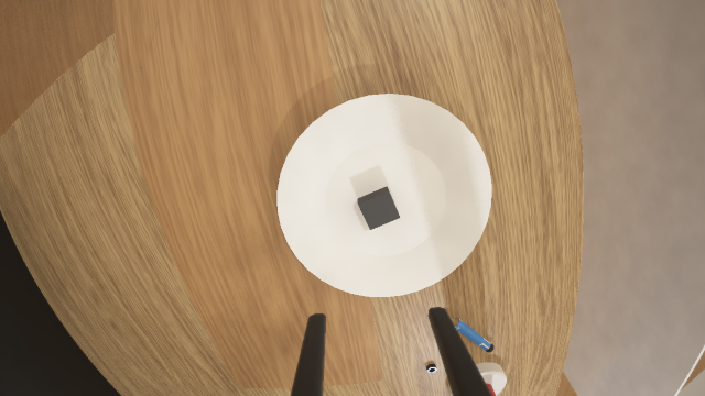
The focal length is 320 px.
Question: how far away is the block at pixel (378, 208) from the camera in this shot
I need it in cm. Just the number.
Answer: 28.3

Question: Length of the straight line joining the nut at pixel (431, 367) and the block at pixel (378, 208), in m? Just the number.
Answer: 0.254

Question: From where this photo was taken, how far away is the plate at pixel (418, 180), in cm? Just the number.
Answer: 29.1

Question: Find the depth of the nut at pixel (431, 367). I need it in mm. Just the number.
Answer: 379

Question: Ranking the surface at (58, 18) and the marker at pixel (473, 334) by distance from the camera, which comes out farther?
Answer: surface at (58, 18)

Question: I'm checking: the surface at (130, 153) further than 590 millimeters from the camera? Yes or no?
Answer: No.

